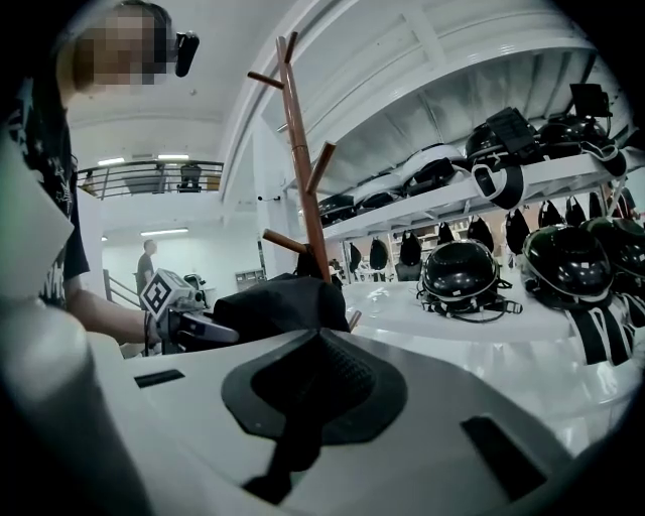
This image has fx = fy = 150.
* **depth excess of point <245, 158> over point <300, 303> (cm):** 139.2
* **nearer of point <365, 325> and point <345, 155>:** point <365, 325>
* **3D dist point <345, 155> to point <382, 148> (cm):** 22.3
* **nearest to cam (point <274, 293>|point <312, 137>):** point <274, 293>
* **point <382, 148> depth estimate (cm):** 73.7
